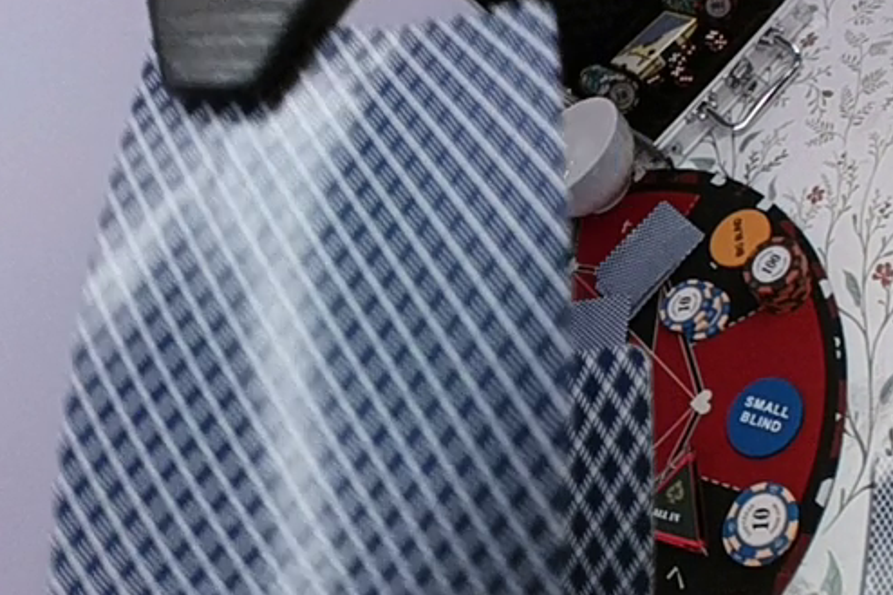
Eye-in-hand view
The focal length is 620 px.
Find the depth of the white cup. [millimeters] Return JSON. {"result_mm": 485}
